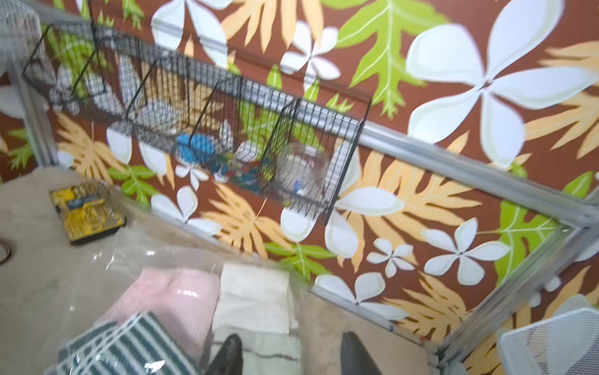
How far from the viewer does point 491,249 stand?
49.8 cm

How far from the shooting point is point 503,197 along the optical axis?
1.388ft

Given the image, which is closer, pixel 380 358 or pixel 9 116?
pixel 380 358

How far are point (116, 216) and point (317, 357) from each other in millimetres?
550

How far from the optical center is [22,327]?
422 millimetres

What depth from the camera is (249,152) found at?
555 mm

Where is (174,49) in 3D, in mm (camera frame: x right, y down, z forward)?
(-245, -248, 511)

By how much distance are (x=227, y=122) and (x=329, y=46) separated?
0.245 meters

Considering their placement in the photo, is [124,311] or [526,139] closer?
[526,139]

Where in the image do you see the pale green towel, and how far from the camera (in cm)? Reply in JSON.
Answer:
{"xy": [270, 373], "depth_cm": 47.0}

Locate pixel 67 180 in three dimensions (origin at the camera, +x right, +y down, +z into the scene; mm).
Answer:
(-654, -18, 715)

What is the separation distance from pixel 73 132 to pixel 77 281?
1.373ft

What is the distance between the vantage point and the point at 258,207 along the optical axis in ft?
2.048

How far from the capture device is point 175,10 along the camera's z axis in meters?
0.477

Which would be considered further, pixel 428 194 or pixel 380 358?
pixel 380 358

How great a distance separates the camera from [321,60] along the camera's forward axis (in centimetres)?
44.0

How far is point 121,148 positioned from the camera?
68.3cm

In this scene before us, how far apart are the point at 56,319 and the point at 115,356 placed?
16.6 cm
